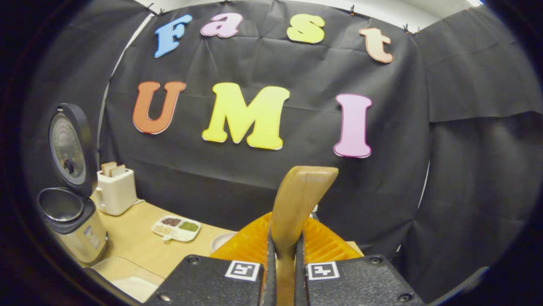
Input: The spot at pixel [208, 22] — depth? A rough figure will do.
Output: ~71 cm.
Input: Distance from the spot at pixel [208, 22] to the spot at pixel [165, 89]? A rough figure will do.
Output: ~52 cm.
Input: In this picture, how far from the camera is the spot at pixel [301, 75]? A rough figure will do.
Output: ~73 cm.
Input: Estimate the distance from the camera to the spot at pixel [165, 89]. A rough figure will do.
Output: ~71 cm.
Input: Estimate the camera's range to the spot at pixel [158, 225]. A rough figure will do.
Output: ~47 cm.
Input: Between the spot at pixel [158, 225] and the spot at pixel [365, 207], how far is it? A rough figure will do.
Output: ~84 cm.
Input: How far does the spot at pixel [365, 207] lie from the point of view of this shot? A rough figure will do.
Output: ~68 cm.
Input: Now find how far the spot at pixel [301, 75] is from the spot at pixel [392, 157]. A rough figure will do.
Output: ~59 cm.
